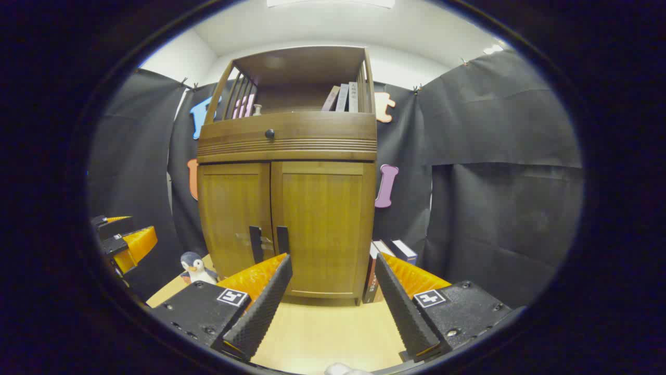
Q1. closest to cam between the spot at (365, 86) and the spot at (445, 127)?
A1. the spot at (365, 86)

Q2. Is the spot at (333, 120) more than 270 millimeters from where the picture was taken?
A2. yes

Q3. In three-dimensional space, how far apart are the spot at (365, 86) and the spot at (343, 185)?
A3. 431 millimeters

Q4. Between the spot at (258, 177) and the spot at (437, 172), which is nearer the lens?
A4. the spot at (258, 177)

Q5. The spot at (343, 185) is how far from the camera?
A5. 427 millimeters

Q6. Work out how far the spot at (445, 127) is from the spot at (285, 132).
A6. 925 millimeters

